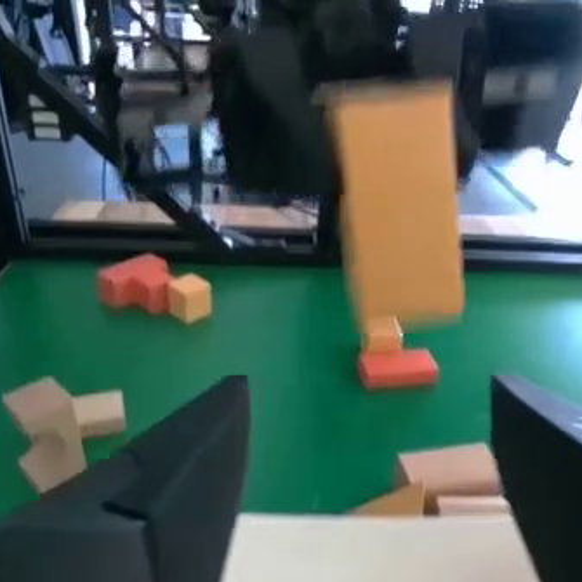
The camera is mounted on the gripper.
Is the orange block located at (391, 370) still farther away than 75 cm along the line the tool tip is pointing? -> No.
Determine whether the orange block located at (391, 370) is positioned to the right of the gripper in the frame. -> Yes.
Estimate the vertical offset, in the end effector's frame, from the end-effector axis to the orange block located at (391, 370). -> Down: 14.8 cm.
